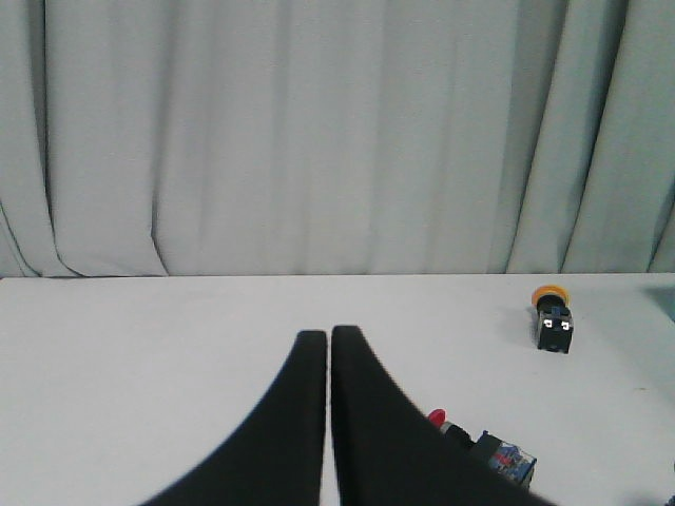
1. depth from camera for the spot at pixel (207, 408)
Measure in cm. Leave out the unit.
44.4
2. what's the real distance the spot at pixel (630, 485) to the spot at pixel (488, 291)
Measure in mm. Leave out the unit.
307
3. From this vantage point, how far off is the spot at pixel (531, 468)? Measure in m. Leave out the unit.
0.351
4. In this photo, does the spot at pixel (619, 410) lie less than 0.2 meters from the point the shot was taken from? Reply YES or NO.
NO
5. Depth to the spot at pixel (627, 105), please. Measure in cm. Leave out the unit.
61.5
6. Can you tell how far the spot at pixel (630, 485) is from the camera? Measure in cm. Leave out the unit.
37.3
